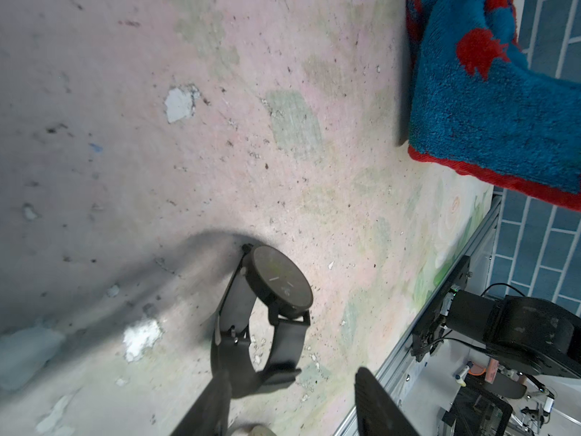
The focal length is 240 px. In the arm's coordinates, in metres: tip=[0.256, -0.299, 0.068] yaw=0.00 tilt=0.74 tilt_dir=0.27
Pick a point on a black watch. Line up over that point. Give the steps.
Black watch: at (268, 277)
Going straight down, the gripper lands at: (272, 352)
Gap right in the picture ≈ 0.009 m
Gap up in the picture ≈ 0.025 m
Picture right, in the arm's axes = (cos(yaw), sin(yaw)) = (cos(0.00), sin(0.00)) = (1.000, 0.000)
Picture up, in the arm's axes = (-sin(yaw), cos(yaw)) = (0.000, 1.000)
Move = gap right × picture right + gap up × picture up = 0.009 × (1.000, 0.000) + 0.025 × (0.000, 1.000) = (0.009, 0.025) m
New position = tip + move = (0.256, -0.299) + (0.009, 0.025) = (0.265, -0.274) m
Distance to move = √(0.009² + 0.025²) = 0.027 m
Lined up already (within 0.02 m)? 0.027 ≥ 0.02, so no
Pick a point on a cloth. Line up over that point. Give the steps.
Cloth: at (551, 138)
Going straight down, the gripper lands at: (272, 352)
Gap right in the picture ≈ 0.162 m
Gap up in the picture ≈ 0.084 m
Picture right, in the arm's axes = (cos(yaw), sin(yaw)) = (cos(0.00), sin(0.00)) = (1.000, 0.000)
Picture up, in the arm's axes = (-sin(yaw), cos(yaw)) = (0.000, 1.000)
Move = gap right × picture right + gap up × picture up = 0.162 × (1.000, 0.000) + 0.084 × (0.000, 1.000) = (0.162, 0.084) m
New position = tip + move = (0.256, -0.299) + (0.162, 0.084) = (0.418, -0.215) m
Distance to move = √(0.162² + 0.084²) = 0.182 m
Lined up already (within 0.02 m)? 0.182 ≥ 0.02, so no
